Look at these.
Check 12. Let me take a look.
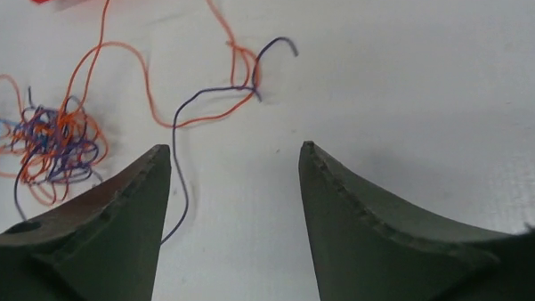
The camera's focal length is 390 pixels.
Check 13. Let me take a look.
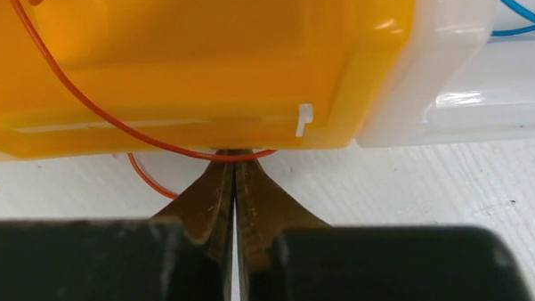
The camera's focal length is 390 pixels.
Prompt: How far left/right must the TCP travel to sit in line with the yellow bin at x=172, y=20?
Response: left by 0.9 in

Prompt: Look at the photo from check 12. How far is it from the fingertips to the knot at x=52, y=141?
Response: approx. 9.7 in

